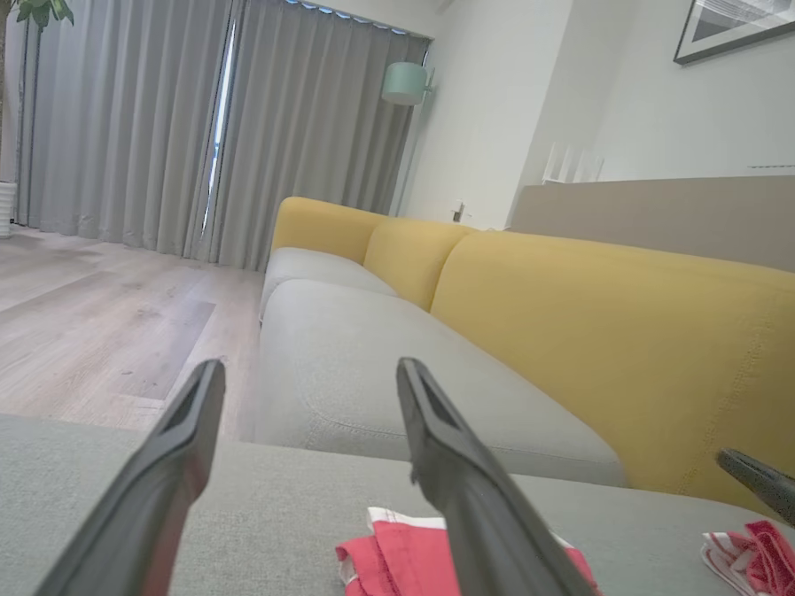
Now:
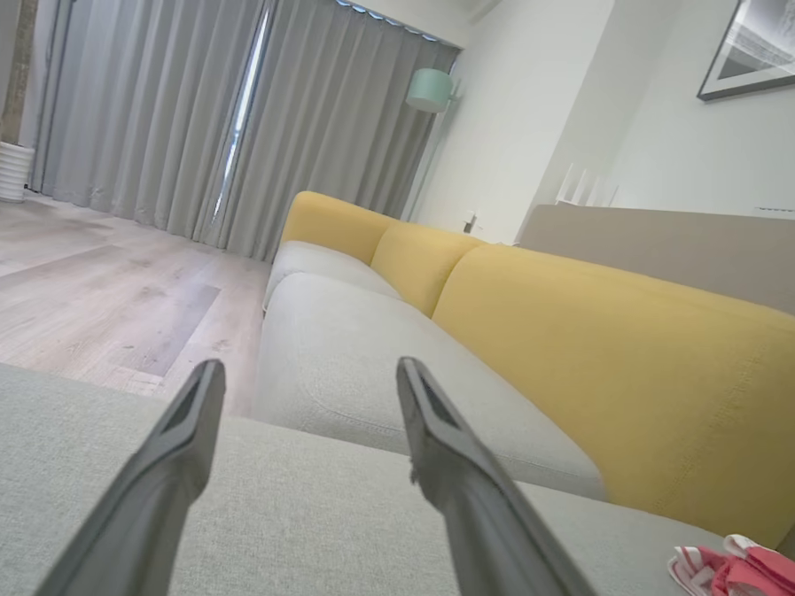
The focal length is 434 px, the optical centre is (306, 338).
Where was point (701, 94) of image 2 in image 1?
[677, 58]
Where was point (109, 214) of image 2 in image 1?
[97, 240]
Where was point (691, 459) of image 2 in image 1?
[710, 433]
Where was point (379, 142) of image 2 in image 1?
[359, 140]
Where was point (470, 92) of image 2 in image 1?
[444, 81]
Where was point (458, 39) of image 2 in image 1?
[427, 29]
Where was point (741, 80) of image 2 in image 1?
[716, 39]
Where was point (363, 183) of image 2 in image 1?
[348, 184]
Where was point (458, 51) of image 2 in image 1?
[429, 42]
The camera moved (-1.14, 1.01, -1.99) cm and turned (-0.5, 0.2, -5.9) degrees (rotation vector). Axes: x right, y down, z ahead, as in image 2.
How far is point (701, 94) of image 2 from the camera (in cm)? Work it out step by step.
Match in image 1: (677, 58)
Lens distortion: too large to triangulate
Estimated depth ≈ 139.1 cm
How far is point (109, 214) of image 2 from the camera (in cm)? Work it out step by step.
Match in image 1: (97, 240)
Lens distortion: small
With the camera's turn undone = (97, 240) rotated by (0.5, -0.2, 5.9) degrees = (106, 215)
Shift in x = 106 − 109 = -3 px, too small to triangulate
Estimated depth ≈ 345.7 cm
